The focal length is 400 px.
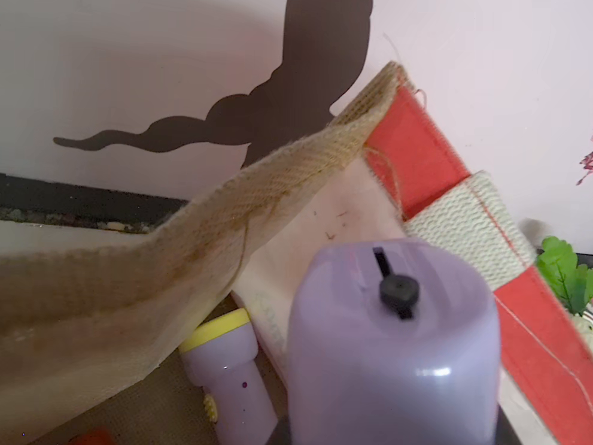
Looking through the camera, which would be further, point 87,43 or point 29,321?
point 87,43

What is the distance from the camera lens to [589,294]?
1.500 feet

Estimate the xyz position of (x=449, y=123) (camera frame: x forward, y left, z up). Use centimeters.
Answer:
(30.9, -12.7, 7.7)

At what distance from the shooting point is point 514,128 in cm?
31.9

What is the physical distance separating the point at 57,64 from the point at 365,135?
0.20m

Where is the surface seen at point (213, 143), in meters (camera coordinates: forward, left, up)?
(0.319, 0.059, 0.057)

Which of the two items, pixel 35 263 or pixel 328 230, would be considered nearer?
pixel 35 263

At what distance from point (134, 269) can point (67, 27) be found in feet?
0.62

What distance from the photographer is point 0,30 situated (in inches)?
9.20

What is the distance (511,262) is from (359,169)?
70 mm

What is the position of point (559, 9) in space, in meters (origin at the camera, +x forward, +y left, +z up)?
(0.212, -0.160, 0.123)

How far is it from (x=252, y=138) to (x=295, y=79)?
6.5 cm

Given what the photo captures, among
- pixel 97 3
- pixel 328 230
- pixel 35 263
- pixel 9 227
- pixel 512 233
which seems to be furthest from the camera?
pixel 9 227

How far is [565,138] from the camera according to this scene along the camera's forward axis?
1.102ft

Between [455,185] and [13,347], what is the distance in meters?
0.13

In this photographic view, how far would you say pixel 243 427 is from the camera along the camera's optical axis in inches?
10.14

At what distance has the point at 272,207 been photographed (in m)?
0.14

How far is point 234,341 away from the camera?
0.27 meters

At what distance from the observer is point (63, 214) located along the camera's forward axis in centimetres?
32.0

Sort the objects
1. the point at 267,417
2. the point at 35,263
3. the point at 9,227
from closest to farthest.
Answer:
the point at 35,263
the point at 267,417
the point at 9,227

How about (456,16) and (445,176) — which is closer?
(445,176)

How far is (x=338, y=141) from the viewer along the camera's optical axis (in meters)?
0.12

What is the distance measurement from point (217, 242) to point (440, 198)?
8.2cm
